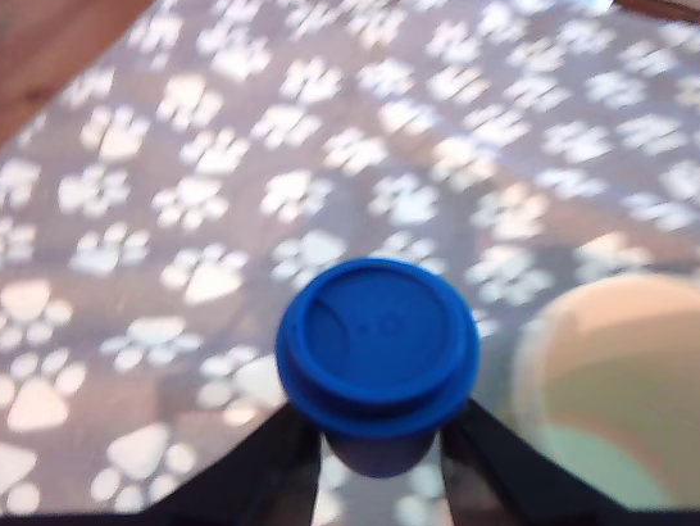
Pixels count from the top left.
Q: Has pixel x=82, y=325 got more than 30 cm of space between it and the camera? True or false?
A: false
Q: The bright blue coffee capsule @ x=378, y=348 and pixel x=636, y=291: distance? No need to be exact. Reply in plain English.
A: The 3D distance between the bright blue coffee capsule @ x=378, y=348 and pixel x=636, y=291 comes to 11 cm.
Q: How far does pixel x=14, y=298 lie from the point of view of this shot? No need to be exact. Reply in plain English.
A: Seen from the camera, pixel x=14, y=298 lies at a depth of 24 cm.
Q: Which lies at the greater depth: pixel x=267, y=364 or the bright blue coffee capsule @ x=378, y=348? Reply in plain English.
A: In terms of distance to the camera, between pixel x=267, y=364 and the bright blue coffee capsule @ x=378, y=348 the larger belongs to pixel x=267, y=364.
Q: From where this photo was taken, how far away is pixel x=87, y=225? No need to be exact. Reply in plain English.
A: The camera is separated from pixel x=87, y=225 by 27 cm.
Q: 7 cm: is pixel x=636, y=291 farther than that from the camera? True or false?
A: true
Q: How long would a straight line from pixel x=87, y=225 to pixel x=14, y=298 be? No need to be exact. Reply in plain English.
A: The Euclidean distance from pixel x=87, y=225 to pixel x=14, y=298 measures 5 cm.
